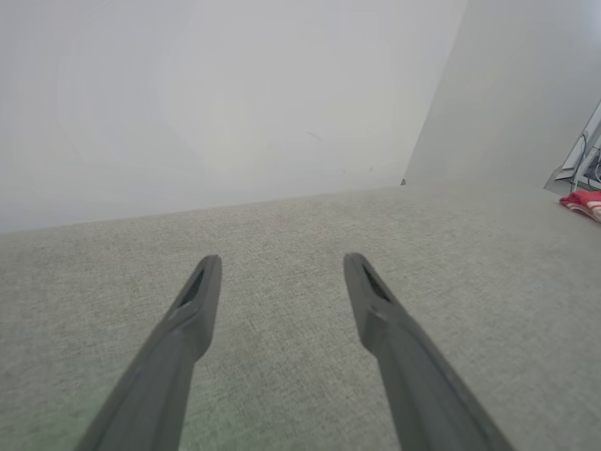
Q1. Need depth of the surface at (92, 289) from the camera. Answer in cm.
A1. 15.8 cm.

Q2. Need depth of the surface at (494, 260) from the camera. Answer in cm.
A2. 21.5 cm.

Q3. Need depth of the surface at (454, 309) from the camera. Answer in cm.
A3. 17.2 cm.

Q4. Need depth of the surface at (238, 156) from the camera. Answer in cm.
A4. 41.3 cm.

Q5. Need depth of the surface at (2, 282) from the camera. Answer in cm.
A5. 15.5 cm.

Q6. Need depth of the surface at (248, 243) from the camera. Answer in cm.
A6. 20.3 cm.

